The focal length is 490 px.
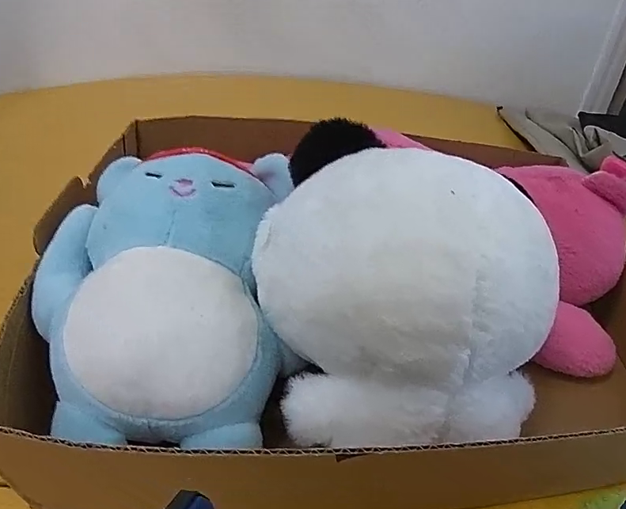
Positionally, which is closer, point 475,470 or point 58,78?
point 475,470

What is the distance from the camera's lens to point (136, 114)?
686 millimetres

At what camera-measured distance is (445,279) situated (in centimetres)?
19.6

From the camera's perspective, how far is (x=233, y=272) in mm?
250

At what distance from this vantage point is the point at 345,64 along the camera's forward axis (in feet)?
2.884

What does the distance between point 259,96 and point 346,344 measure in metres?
0.654

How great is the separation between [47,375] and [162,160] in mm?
143

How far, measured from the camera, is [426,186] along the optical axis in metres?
0.212

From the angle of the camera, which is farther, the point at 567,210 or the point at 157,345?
the point at 567,210

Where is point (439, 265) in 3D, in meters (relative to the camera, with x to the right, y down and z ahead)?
(0.052, 0.004, 0.197)

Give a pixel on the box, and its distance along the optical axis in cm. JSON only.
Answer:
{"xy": [345, 488], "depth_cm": 20.3}

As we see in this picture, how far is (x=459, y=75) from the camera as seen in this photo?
89.8 cm

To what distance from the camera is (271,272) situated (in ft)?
0.764

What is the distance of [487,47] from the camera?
86.0 cm

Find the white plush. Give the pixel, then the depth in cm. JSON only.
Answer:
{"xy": [408, 298], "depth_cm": 19.8}

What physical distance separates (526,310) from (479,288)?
0.032 metres

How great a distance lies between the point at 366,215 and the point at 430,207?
0.028m

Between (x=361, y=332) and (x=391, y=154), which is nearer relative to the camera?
(x=361, y=332)

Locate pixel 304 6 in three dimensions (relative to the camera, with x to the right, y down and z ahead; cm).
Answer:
(-3.6, -45.2, 81.0)

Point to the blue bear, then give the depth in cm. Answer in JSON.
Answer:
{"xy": [159, 314], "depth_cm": 21.8}
